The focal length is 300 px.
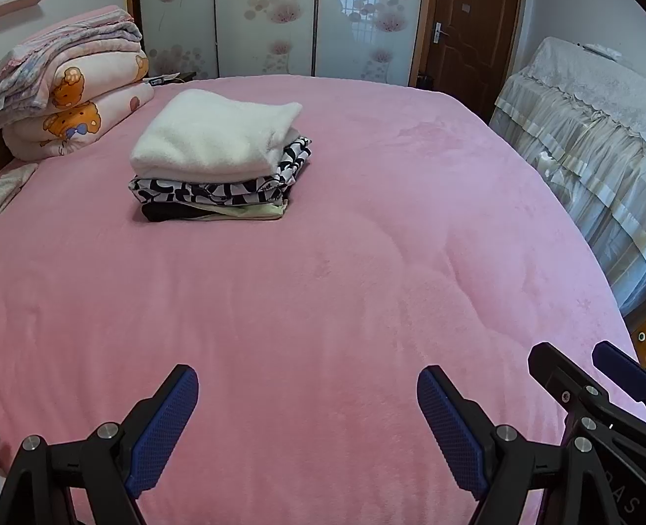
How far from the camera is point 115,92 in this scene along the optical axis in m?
0.862

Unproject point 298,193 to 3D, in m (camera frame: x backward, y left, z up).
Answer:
(-0.587, 0.047, 0.137)

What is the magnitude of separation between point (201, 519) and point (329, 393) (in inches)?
8.01

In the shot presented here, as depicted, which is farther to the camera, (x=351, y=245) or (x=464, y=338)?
(x=351, y=245)

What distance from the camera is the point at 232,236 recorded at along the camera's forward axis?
493mm

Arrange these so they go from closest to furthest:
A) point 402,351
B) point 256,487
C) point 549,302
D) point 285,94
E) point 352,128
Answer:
point 256,487 → point 402,351 → point 549,302 → point 352,128 → point 285,94

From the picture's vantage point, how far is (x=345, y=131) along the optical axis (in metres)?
0.829

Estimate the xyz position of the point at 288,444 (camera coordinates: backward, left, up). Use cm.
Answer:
(-27.2, 3.4, -18.8)

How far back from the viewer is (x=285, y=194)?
574 millimetres

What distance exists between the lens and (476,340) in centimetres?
37.6

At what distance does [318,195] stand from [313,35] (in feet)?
5.870

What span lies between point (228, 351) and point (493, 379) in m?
0.346

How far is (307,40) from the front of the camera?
1.682 metres

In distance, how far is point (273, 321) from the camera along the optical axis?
0.377m

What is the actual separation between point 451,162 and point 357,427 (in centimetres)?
71.2

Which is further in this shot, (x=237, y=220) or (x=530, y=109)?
(x=530, y=109)

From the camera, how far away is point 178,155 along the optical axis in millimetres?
456

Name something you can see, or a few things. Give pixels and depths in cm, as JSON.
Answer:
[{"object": "pink blanket", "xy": [306, 274], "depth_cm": 43.8}]
